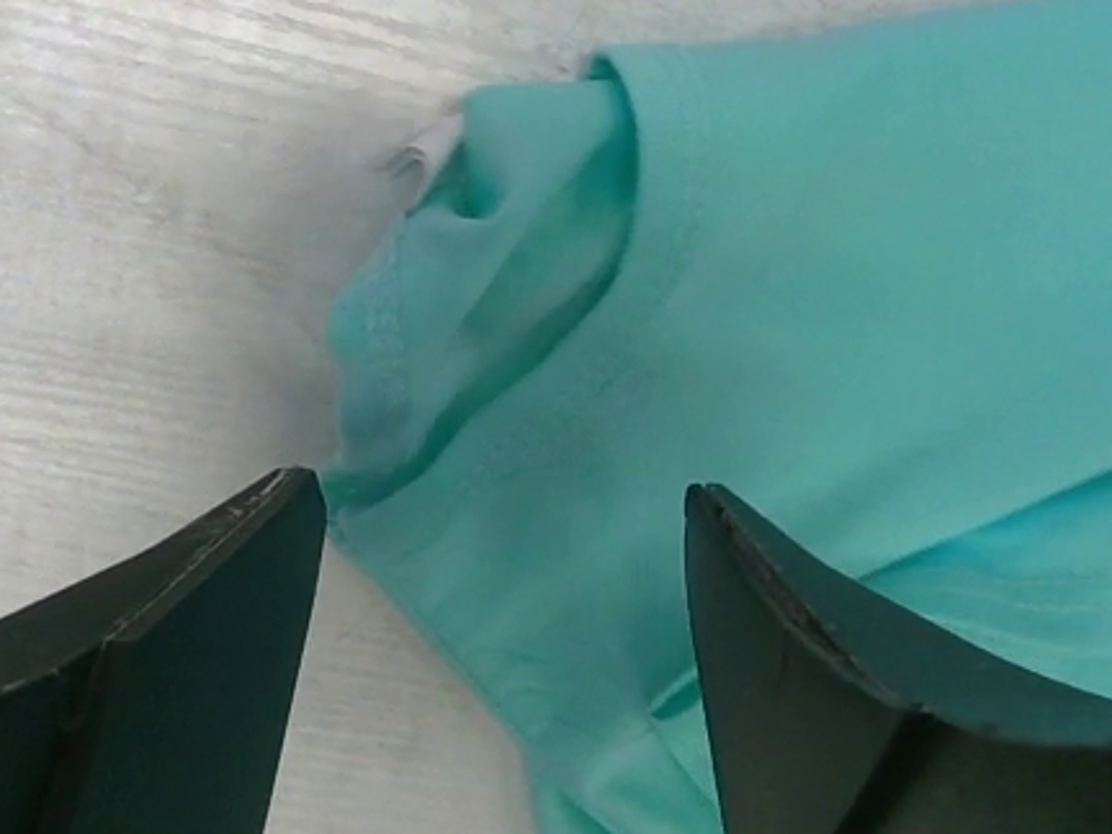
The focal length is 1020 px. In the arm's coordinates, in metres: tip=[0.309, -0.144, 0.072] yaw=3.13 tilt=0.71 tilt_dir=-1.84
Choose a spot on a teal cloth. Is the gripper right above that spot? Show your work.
Teal cloth: at (987, 289)
Going straight down, the gripper lands at: (462, 433)
Error right in the picture ≈ 0.107 m
Error up in the picture ≈ 0.025 m
Picture right, in the arm's axes = (cos(yaw), sin(yaw)) = (cos(3.13), sin(3.13)) = (-1.000, 0.012)
Picture up, in the arm's axes = (-sin(yaw), cos(yaw)) = (-0.012, -1.000)
Move = error right · picture right + error up · picture up = 0.107 · (-1.000, 0.012) + 0.025 · (-0.012, -1.000) = (-0.107, -0.024) m
Target = tip + move = (0.309, -0.144) + (-0.107, -0.024) = (0.202, -0.168) m
Length of the move = √((-0.107)² + (-0.024)²) = 0.110 m
Lined up (within 0.02 m)? 0.110 ≥ 0.02, so no
